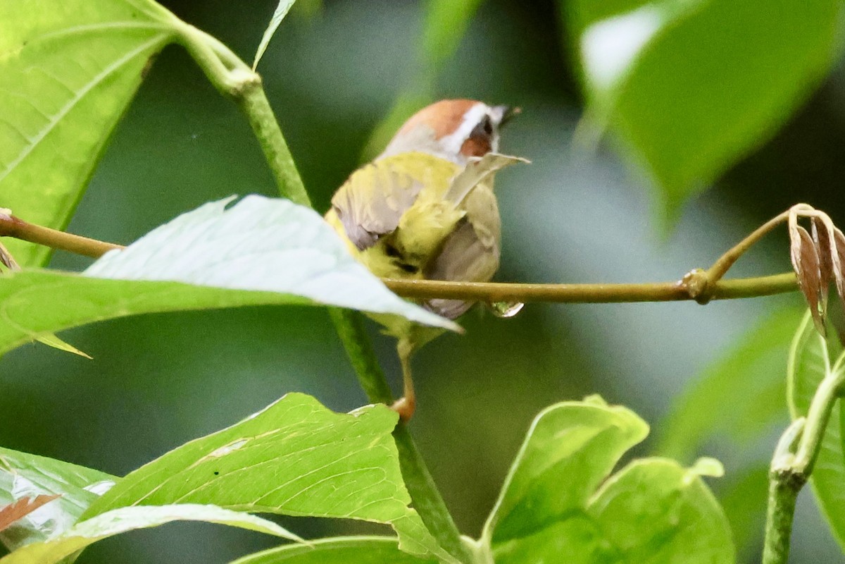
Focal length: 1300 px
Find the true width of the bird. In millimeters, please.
51 mm
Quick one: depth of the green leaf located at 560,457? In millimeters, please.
328 mm
